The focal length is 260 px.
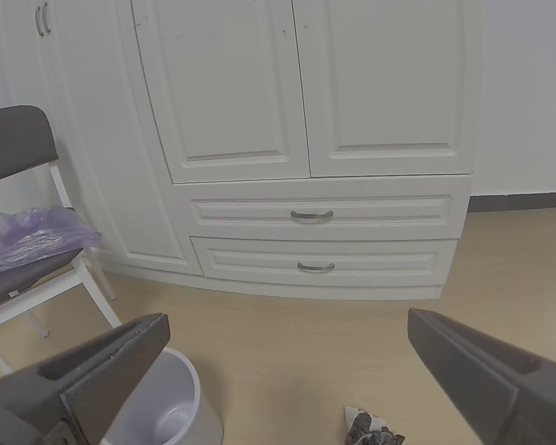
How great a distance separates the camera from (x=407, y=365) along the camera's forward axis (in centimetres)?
61.4

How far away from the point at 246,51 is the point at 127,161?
49.2 centimetres

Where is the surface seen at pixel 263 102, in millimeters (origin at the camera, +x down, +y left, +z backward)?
(-268, 33, -543)

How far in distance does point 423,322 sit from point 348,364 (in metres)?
0.685

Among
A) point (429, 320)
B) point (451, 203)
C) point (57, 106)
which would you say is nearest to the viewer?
point (429, 320)

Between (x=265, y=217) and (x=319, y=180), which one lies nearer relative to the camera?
(x=319, y=180)

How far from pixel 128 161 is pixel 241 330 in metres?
0.631

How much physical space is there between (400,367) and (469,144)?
585 millimetres

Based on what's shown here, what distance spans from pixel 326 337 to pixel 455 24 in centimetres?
84.8

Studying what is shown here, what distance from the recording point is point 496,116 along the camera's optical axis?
0.855 m

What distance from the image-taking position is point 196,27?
0.470 m

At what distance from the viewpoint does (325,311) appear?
825 mm

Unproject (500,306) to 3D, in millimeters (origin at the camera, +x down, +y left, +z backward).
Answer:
(297, -718, -674)

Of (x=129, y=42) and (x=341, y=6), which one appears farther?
(x=129, y=42)

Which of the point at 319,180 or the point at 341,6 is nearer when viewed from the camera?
the point at 341,6

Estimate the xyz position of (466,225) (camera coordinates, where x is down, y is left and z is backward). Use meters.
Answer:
(0.037, -0.876, -1.047)

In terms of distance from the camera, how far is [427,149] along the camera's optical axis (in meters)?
0.518

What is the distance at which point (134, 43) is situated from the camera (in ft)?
1.681

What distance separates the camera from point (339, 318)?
79.1 centimetres

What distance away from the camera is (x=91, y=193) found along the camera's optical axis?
0.836 meters

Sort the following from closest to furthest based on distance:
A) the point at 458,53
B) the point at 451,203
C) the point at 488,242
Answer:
the point at 458,53, the point at 451,203, the point at 488,242

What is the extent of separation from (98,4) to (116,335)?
2.774 feet

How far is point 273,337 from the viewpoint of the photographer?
0.770 meters
